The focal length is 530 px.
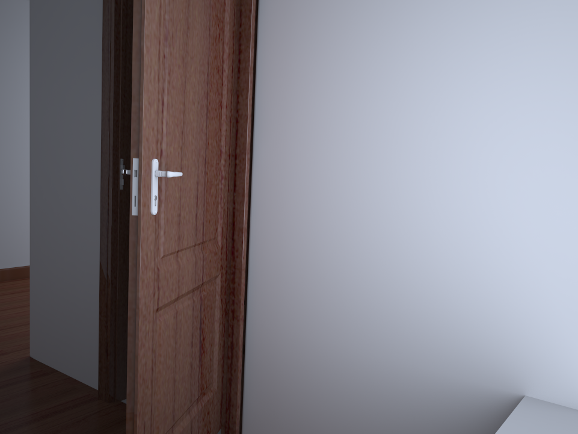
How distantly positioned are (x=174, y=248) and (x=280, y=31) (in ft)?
2.77

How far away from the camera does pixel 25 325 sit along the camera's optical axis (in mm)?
3507

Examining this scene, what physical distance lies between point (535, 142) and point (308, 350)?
96 centimetres

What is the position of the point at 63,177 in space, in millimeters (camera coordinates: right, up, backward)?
(-1133, 199, -2671)

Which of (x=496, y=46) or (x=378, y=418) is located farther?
(x=378, y=418)

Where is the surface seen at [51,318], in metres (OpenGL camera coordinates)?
(-1.25, -0.53, -2.80)

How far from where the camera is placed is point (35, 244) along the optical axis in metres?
2.87

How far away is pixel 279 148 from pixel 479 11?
0.75 m

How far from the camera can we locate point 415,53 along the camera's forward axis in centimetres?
153

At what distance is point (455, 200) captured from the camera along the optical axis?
4.87ft

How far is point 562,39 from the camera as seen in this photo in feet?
4.29

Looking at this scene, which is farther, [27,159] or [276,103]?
[27,159]

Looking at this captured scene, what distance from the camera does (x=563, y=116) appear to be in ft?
4.31

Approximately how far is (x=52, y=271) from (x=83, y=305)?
1.05 ft

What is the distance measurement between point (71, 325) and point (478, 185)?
2136 millimetres

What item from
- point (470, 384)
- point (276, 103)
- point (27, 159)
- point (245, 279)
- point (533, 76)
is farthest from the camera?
point (27, 159)

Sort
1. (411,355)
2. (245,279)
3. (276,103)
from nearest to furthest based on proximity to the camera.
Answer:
(411,355) → (276,103) → (245,279)

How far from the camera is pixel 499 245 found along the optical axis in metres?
1.42

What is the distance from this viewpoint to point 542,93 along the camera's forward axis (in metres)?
1.34

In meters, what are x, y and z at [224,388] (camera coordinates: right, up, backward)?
(-0.24, -0.64, -1.99)

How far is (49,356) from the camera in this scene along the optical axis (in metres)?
2.84

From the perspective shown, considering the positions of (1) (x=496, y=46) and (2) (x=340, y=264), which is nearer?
(1) (x=496, y=46)

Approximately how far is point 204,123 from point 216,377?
0.90m
